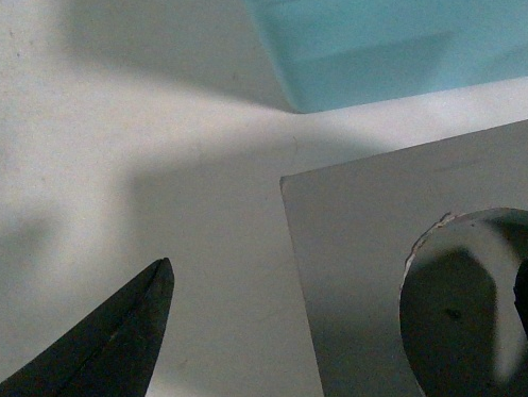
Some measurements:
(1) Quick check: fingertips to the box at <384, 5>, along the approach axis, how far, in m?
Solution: 0.051 metres.
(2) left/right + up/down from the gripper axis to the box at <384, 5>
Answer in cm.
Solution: 1.6 centimetres right and 5.1 centimetres up.
